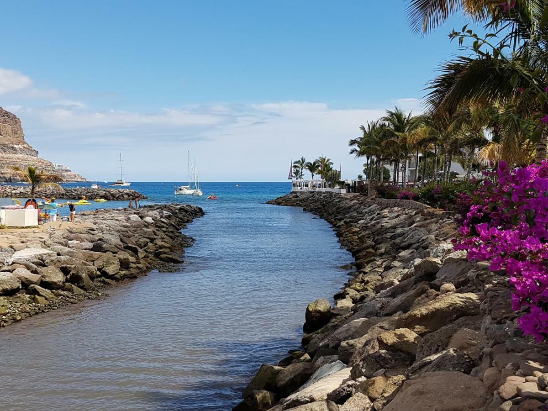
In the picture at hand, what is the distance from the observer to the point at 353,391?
18.8 ft

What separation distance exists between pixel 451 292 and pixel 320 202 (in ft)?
180

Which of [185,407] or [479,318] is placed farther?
[185,407]

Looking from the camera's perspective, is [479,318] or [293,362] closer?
[479,318]

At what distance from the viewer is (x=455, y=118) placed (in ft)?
80.8

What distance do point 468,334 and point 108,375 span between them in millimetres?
6579

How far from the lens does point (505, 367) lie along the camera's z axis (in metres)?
4.20

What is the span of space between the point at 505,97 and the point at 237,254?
54.3 feet

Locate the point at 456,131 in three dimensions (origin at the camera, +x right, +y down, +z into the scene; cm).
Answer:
(1160, -472, 3078)

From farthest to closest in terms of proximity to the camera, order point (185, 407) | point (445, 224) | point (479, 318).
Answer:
point (445, 224) > point (185, 407) > point (479, 318)

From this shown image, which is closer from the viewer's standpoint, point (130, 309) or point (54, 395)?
point (54, 395)

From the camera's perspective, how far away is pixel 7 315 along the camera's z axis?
12.1 meters

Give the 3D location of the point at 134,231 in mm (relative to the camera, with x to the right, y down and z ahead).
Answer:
(-7816, 1441, 27031)

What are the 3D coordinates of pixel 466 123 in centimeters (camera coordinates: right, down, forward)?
(1141, -486, 2870)

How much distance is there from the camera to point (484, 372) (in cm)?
443

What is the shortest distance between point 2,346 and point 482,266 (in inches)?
385

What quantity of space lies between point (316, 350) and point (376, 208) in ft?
93.3

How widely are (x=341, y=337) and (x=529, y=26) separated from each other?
725cm

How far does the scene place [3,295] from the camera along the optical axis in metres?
12.9

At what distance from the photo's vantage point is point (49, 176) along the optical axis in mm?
28625

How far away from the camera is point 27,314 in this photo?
1245cm

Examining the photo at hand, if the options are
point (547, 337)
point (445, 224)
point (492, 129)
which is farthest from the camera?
point (492, 129)

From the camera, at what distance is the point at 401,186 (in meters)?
51.5
